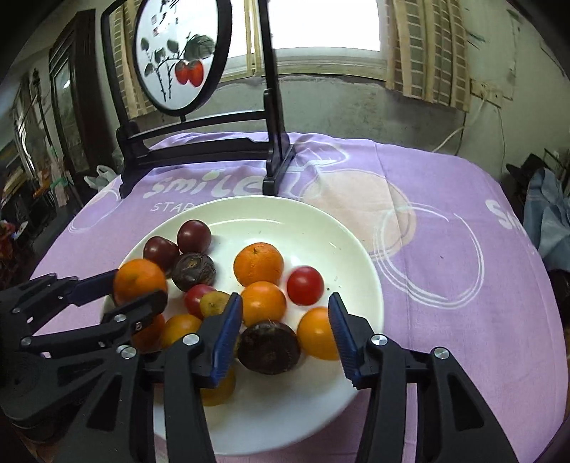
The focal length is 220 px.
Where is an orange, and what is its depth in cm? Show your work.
Pixel: (260, 261)
Edges: (233, 265), (283, 262)
Size in the image = sqrt((283 - 233)^2 + (265 - 262)^2) = 50 px
Real size ≈ 4.3 cm
Distance from the camera = focal length * real size / size in the image = 220 * 4.3 / 50 = 18.9 cm
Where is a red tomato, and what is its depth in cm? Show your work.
Pixel: (305, 285)
Edges: (305, 266), (305, 305)
Size in the image = 305 - 266 = 39 px
Real size ≈ 3.2 cm
Distance from the camera = focal length * real size / size in the image = 220 * 3.2 / 39 = 18.1 cm
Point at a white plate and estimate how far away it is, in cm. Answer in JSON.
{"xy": [270, 412], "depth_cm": 11.9}
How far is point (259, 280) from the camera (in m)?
0.177
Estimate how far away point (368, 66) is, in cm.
59.9
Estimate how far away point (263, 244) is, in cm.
19.0
